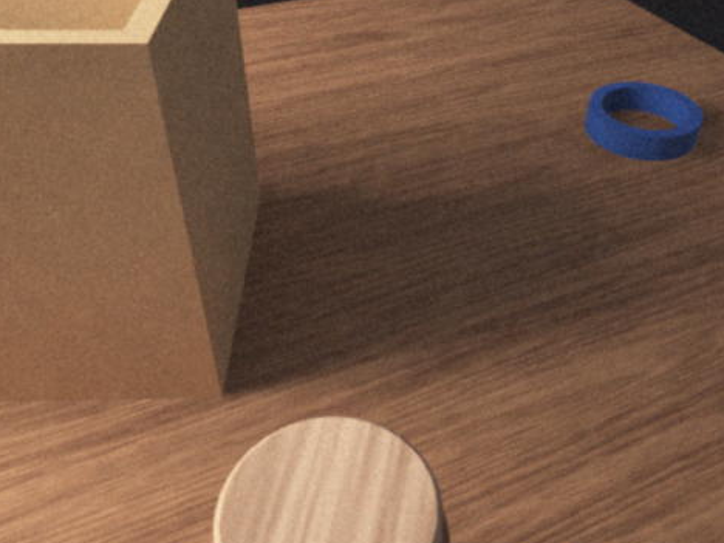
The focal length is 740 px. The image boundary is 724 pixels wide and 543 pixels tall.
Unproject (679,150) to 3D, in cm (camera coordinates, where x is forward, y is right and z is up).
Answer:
(61.5, 27.1, 10.3)

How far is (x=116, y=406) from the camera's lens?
440 mm

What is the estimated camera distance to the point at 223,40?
0.44 metres

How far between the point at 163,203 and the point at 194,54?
3.17 inches

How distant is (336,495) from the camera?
0.24 meters

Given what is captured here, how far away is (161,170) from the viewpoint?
1.102ft

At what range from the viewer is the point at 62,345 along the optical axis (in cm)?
41.3

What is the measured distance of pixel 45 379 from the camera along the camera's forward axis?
0.43 m

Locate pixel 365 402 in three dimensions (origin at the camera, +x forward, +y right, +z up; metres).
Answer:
(0.437, 0.003, -0.076)

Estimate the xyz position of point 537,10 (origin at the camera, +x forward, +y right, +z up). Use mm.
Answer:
(857, 208, 311)

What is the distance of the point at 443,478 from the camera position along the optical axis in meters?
0.40

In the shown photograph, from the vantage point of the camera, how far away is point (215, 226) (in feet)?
1.39

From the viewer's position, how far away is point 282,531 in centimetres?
23.3
